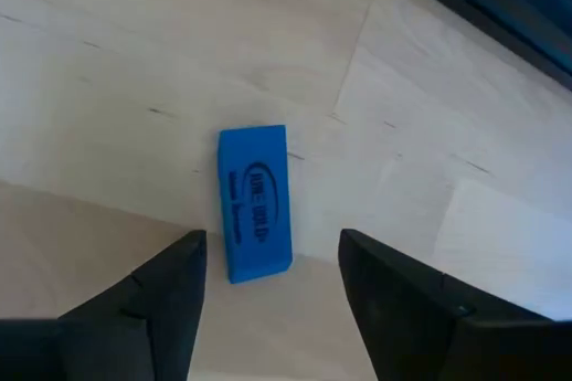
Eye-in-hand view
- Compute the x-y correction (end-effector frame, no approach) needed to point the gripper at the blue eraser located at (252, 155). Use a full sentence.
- To point right at the blue eraser located at (252, 155), I need to shift 6 millimetres to the left and 28 millimetres up.
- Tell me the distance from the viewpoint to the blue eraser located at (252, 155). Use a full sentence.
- Looking through the camera, the blue eraser located at (252, 155) is about 105 millimetres away.
